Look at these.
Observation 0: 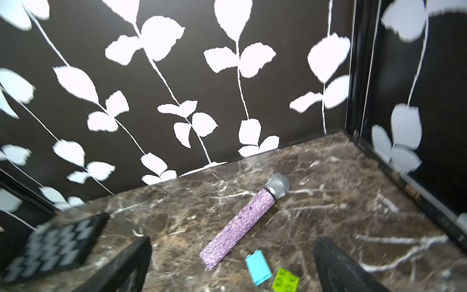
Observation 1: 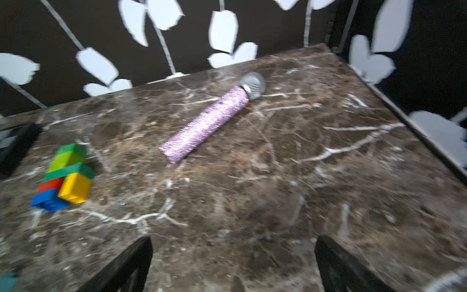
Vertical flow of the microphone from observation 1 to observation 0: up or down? down
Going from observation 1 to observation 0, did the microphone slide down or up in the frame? down
